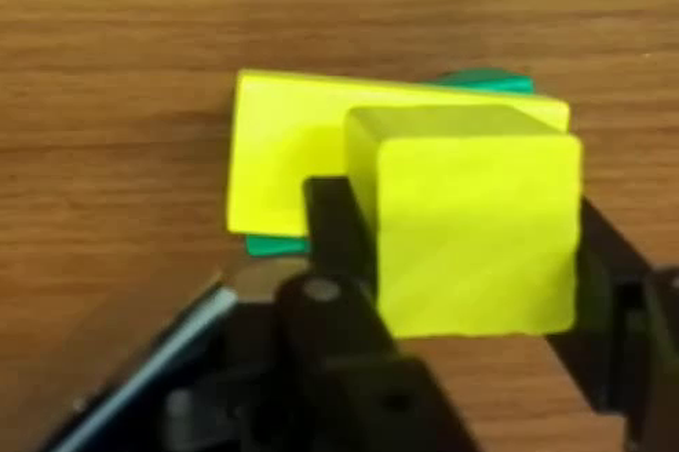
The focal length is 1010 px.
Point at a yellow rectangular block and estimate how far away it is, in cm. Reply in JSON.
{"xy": [463, 170], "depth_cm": 14.7}
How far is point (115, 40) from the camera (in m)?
0.23
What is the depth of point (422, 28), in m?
0.23
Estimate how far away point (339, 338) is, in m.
0.12
